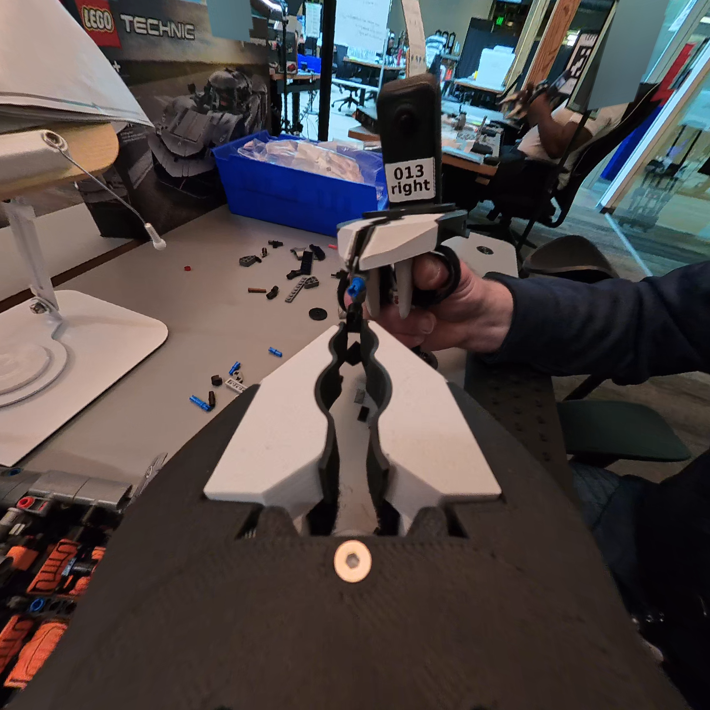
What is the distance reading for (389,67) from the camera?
457.3 cm

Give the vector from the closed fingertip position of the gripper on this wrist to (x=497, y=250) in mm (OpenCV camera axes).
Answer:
(298, -202, 472)

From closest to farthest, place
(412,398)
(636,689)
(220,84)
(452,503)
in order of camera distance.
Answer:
1. (636,689)
2. (452,503)
3. (412,398)
4. (220,84)

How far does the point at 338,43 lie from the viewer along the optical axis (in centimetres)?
437.8

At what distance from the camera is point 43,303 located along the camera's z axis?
30.1 centimetres

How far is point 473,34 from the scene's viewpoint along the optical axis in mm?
4848

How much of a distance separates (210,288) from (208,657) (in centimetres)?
42.3

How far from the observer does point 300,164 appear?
497mm

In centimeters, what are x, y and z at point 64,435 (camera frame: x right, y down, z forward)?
(-23.8, 6.6, 24.4)

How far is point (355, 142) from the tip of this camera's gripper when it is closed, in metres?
0.62

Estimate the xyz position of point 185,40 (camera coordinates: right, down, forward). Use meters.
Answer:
(-0.233, -0.432, 0.409)

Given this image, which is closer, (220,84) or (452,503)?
(452,503)

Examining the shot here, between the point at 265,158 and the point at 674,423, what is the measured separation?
73.68 inches

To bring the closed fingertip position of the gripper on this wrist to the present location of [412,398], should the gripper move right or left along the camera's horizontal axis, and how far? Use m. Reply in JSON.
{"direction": "right", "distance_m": 0.017}

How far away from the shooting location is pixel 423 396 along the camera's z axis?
8.9 centimetres

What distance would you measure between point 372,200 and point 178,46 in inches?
12.81

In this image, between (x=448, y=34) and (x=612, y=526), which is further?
(x=448, y=34)

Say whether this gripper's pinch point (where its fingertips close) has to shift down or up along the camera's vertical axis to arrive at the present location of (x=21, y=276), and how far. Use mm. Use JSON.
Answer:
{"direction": "up", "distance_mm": 81}

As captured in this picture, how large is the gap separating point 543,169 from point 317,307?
1814 mm

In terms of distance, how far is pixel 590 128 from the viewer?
1.42 meters

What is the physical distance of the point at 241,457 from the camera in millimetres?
71

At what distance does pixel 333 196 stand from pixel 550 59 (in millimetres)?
3854

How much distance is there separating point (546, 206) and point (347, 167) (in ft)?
6.06

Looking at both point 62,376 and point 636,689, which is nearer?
point 636,689

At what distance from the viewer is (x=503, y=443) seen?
0.07 m

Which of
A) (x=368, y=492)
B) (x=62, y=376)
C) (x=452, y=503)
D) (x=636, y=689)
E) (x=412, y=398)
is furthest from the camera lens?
(x=62, y=376)

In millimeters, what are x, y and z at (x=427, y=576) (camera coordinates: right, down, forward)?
(12, 35, 47)
